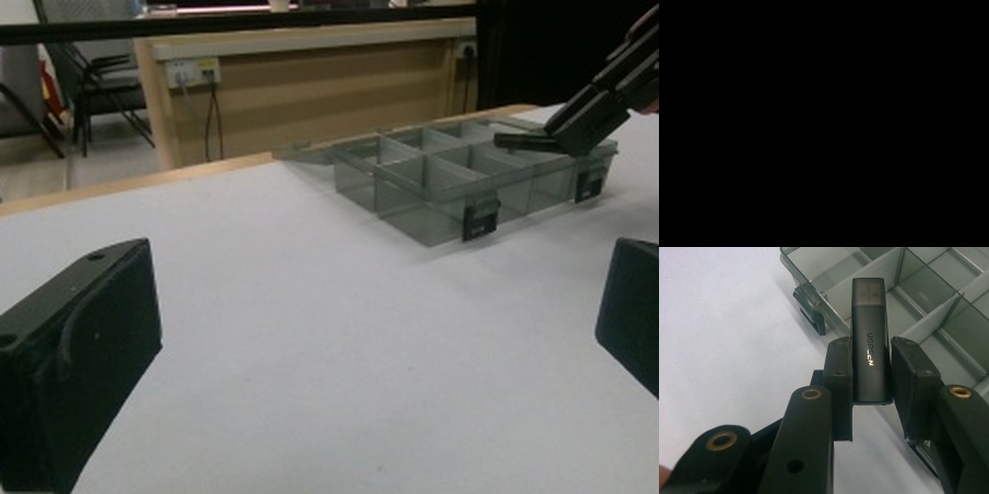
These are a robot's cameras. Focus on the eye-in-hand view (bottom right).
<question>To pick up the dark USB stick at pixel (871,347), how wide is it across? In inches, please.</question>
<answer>Around 0.6 inches, I'd say.</answer>
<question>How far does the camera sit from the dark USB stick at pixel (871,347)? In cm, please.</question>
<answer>Roughly 10.3 centimeters.</answer>
